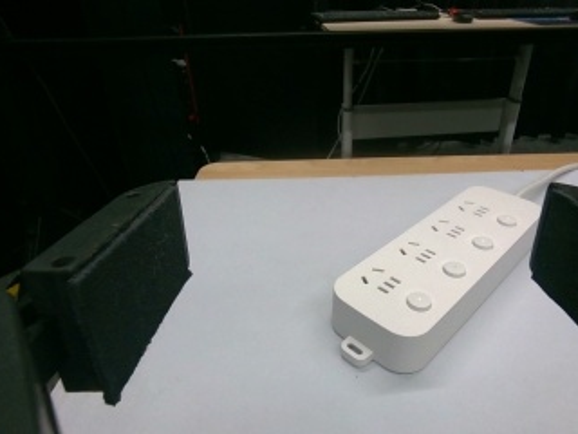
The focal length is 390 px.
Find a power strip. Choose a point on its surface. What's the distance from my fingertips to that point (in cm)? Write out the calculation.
Where the fingertips would meet: pixel (365, 224), depth ≈ 11.2 cm
Power strip: pixel (410, 293), depth ≈ 24.4 cm
Forward = object depth - fingertip depth = 24.4 - 11.2 = 13.2 cm
Right of the fingertips ≈ 4.0 cm
Down from the fingertips ≈ 4.6 cm
Straight-line distance = √(forward² + right² + down²) = √(13.2² + 4.0² + 4.6²) = 14.5 cm
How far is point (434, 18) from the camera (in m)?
1.378
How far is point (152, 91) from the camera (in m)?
1.274
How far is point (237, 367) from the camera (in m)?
0.235
